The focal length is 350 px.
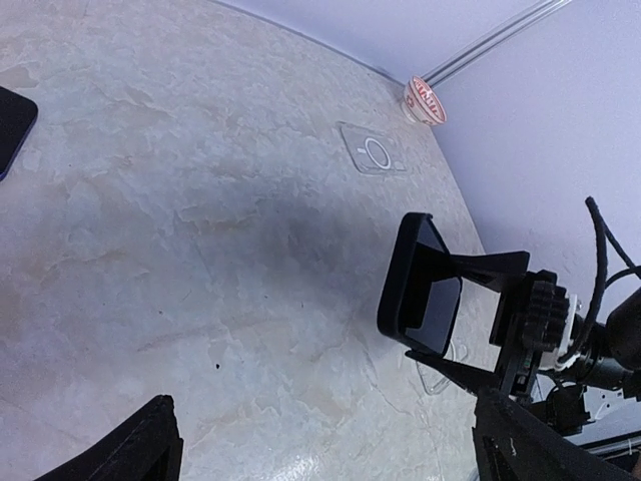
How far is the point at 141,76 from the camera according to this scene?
10.52 inches

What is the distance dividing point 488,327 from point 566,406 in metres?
0.209

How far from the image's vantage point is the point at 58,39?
212mm

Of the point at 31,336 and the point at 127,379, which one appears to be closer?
the point at 31,336

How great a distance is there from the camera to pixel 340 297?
0.340 metres

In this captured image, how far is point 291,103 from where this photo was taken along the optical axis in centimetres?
41.1

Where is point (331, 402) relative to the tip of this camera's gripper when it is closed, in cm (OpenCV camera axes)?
(0.7, 8.7, 18.7)

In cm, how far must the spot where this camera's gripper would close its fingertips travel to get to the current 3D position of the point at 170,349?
15.2

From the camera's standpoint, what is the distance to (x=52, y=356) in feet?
0.503

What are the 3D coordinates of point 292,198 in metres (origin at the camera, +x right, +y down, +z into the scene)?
(-0.028, -0.041, 0.346)

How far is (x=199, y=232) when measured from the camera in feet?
0.846

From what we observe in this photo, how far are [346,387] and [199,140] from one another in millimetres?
255

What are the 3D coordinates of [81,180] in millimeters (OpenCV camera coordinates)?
(-165, -41, 202)

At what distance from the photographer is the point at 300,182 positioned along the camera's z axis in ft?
1.197

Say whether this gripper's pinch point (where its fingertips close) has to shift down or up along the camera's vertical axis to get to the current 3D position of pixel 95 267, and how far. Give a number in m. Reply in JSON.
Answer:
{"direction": "up", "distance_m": 0.034}

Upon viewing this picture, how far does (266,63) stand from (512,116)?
1.942ft

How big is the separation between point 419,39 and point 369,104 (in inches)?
9.84

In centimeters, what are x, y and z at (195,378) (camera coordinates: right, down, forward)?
(-8.3, 9.1, 21.2)

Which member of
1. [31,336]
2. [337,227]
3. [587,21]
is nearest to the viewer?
[31,336]

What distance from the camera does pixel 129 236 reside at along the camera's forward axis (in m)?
0.216

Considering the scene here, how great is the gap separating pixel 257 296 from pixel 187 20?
1.062 feet

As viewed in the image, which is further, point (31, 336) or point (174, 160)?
point (174, 160)

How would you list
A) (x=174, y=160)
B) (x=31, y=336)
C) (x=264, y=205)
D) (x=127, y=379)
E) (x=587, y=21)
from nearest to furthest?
(x=31, y=336) → (x=127, y=379) → (x=174, y=160) → (x=264, y=205) → (x=587, y=21)

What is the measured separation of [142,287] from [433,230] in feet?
0.632

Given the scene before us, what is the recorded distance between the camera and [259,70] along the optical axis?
39.3 cm

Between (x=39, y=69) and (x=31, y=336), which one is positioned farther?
(x=39, y=69)

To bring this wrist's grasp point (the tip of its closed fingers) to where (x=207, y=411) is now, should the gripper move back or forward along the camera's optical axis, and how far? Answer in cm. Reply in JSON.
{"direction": "forward", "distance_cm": 11.3}
